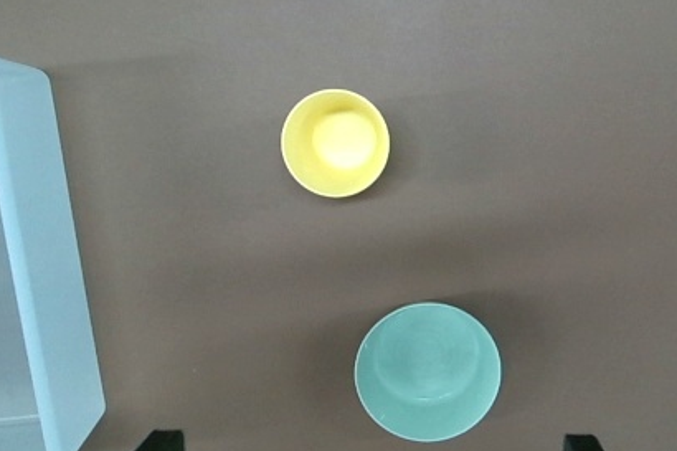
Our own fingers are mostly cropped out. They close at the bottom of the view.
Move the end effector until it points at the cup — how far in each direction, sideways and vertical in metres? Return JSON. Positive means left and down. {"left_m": 0.059, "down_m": -0.077}
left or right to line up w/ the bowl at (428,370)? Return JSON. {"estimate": "right"}
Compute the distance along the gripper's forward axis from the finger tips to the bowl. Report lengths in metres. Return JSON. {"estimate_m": 0.393}
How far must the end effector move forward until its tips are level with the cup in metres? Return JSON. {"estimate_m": 0.374}
